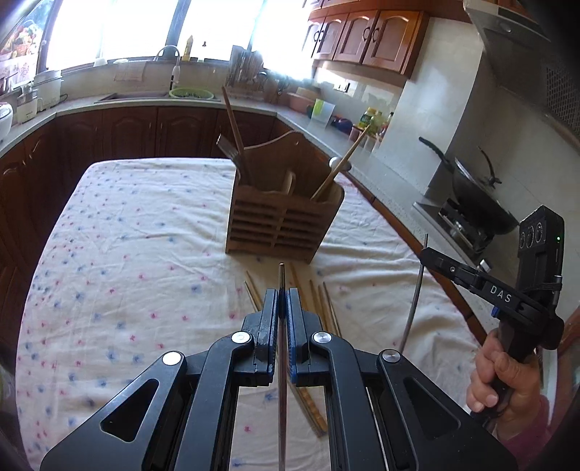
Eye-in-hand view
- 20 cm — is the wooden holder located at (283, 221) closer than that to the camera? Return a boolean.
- false
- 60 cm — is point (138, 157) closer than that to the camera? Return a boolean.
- false
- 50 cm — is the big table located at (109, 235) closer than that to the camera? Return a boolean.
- true
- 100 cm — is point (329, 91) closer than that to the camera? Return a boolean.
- false
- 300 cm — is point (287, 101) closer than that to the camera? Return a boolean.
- true
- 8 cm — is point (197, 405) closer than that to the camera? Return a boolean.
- true
